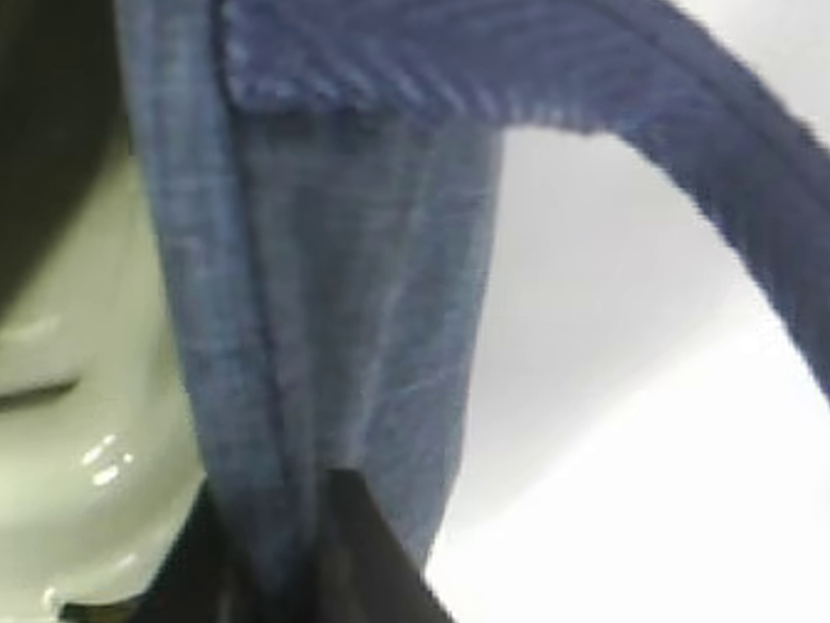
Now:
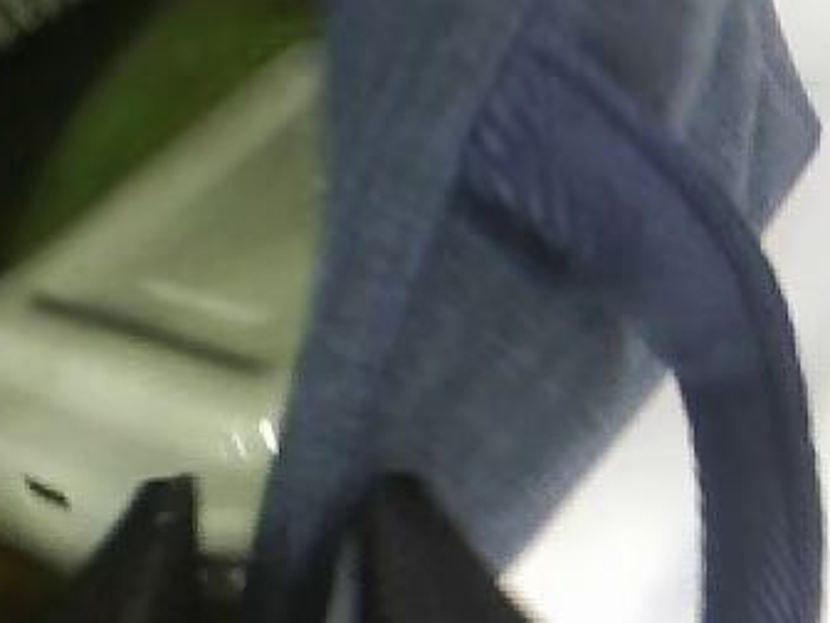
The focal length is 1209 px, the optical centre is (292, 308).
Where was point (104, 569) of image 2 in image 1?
on the gripper
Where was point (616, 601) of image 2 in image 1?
out of view
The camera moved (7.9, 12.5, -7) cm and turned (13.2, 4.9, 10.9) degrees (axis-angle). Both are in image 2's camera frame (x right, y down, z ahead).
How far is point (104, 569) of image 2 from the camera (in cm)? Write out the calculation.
Match in image 1: it moves with the camera, so can't triangulate
Depth ≈ 9.7 cm
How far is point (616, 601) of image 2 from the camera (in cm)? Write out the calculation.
Match in image 1: out of view, so can't triangulate
Depth ≈ 27.7 cm
